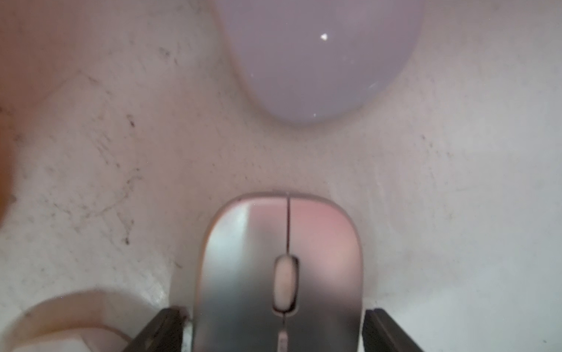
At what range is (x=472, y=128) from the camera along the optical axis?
94 mm

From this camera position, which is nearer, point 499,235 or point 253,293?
point 253,293

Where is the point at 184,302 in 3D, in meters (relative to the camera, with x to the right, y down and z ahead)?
(-0.039, 0.048, 0.099)

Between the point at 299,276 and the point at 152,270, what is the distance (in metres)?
0.057

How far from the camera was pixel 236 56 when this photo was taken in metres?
0.079

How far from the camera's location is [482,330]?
0.118m

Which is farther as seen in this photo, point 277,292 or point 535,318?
point 535,318

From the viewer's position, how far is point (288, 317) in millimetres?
87

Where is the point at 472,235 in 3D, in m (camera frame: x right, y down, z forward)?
(0.081, 0.023, 0.105)

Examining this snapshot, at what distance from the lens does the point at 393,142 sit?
92 mm

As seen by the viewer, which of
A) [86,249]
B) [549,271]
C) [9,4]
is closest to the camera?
[9,4]

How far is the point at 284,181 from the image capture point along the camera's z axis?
0.304ft

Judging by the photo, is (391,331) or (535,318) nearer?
(391,331)

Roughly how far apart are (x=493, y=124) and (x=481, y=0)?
4.0 cm

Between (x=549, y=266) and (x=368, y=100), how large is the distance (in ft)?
0.373

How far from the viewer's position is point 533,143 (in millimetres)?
98

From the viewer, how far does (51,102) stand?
0.251 ft

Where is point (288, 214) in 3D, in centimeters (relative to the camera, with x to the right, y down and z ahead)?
(0.3, 1.2, 8.6)

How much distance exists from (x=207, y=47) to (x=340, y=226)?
70 millimetres

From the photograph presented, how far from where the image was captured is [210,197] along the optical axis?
9.1 cm

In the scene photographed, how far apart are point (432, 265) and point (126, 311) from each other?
5.05 inches

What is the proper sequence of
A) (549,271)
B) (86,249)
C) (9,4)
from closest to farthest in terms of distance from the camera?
1. (9,4)
2. (86,249)
3. (549,271)
